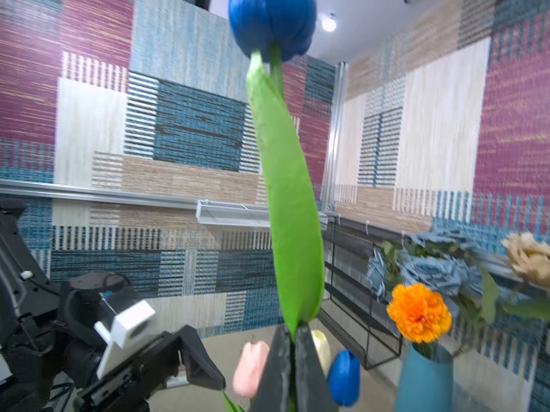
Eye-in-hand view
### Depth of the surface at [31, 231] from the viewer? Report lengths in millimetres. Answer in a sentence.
The surface at [31, 231] has a depth from the camera of 638mm.

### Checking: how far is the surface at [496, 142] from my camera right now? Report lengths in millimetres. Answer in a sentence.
Measured from the camera, the surface at [496, 142] is 439mm away.

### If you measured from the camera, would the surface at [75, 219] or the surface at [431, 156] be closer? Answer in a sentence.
The surface at [75, 219] and the surface at [431, 156] differ in depth, and the closer of them is the surface at [431, 156].

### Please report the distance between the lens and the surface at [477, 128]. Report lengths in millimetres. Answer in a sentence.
The camera is separated from the surface at [477, 128] by 470mm.

